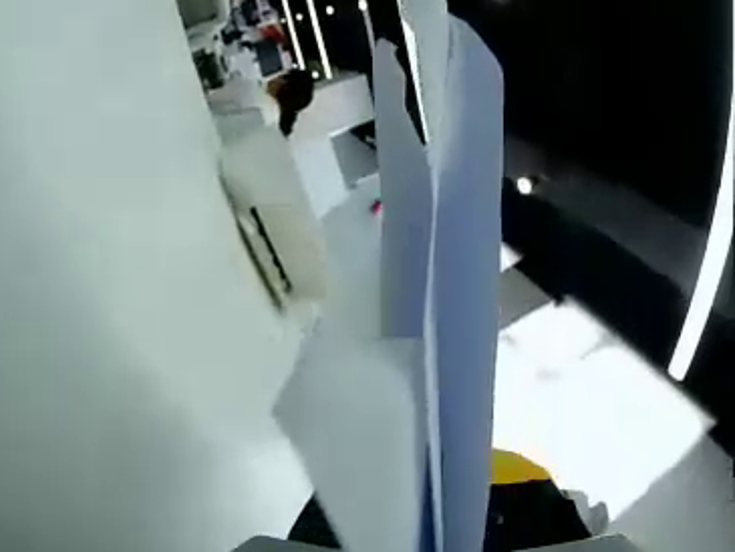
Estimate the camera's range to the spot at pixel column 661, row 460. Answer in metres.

Close to 2.177 m.

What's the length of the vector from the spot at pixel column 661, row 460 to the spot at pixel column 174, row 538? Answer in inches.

About 122.0 in.

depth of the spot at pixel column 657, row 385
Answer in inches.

The spot at pixel column 657, row 385 sits about 102.6 in away.

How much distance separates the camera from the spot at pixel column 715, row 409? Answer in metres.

Close to 2.231 m.

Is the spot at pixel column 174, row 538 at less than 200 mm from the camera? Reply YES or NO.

YES.

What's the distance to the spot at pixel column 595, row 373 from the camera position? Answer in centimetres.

It's roughly 292.8 cm from the lens.

